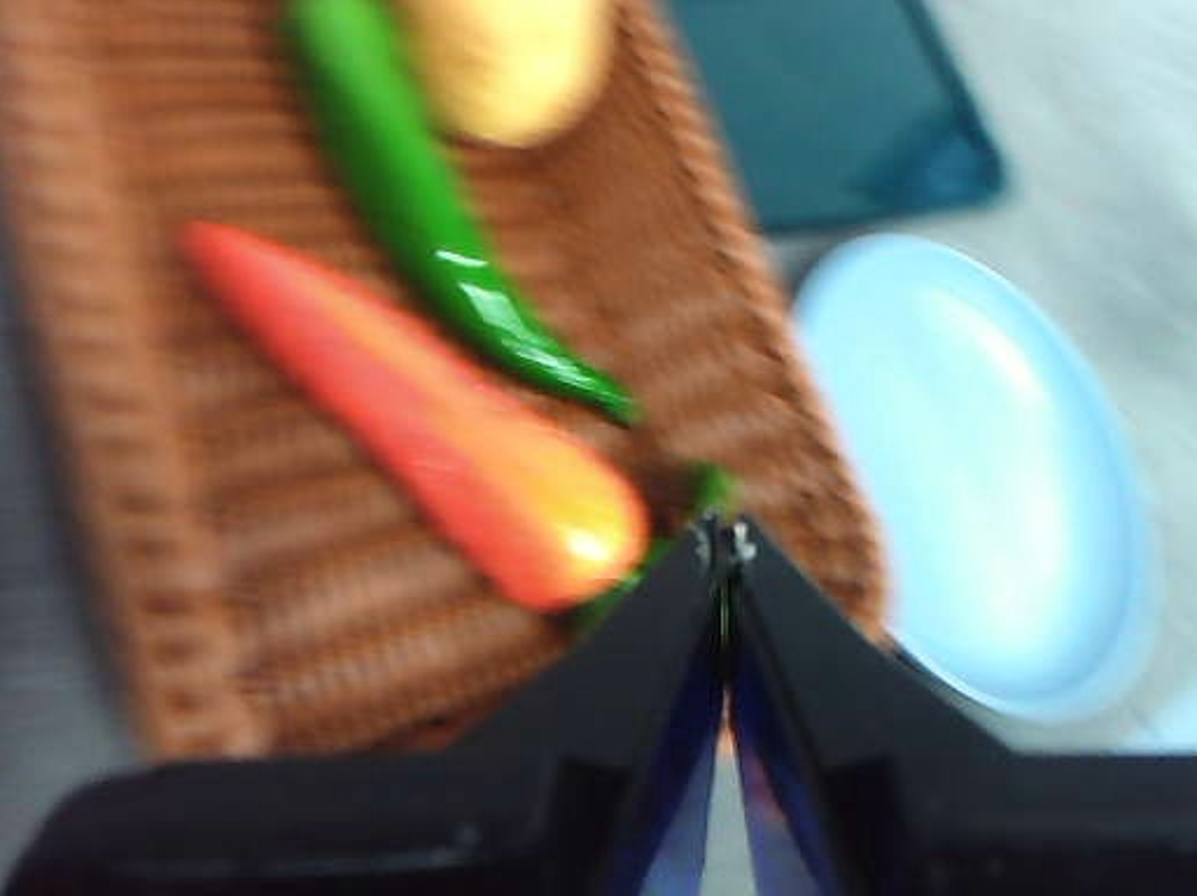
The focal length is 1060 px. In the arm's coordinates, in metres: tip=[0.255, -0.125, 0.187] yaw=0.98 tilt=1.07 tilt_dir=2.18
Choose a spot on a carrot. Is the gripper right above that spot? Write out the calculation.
Carrot: pixel (416, 414)
Going straight down, the gripper lands at: (331, 795)
Offset right in the picture ~ -0.006 m, after correcting for the viewing angle (in raw pixels, the point is right of the landing spot)
Offset up in the picture ~ 0.084 m
Picture right, in the arm's axes = (cos(yaw), sin(yaw)) = (cos(0.98), sin(0.98)) = (0.557, 0.830)
Picture up, in the arm's axes = (-sin(yaw), cos(yaw)) = (-0.830, 0.557)
Move = offset right * picture right + offset up * picture up = -0.006 * (0.557, 0.830) + 0.084 * (-0.830, 0.557) = (-0.073, 0.042) m
New position = tip + move = (0.255, -0.125) + (-0.073, 0.042) = (0.182, -0.083) m
Distance to move = sqrt((-0.073)**2 + 0.042**2) = 0.084 m
Lined up (within 0.02 m)? 0.084 >= 0.02, so no
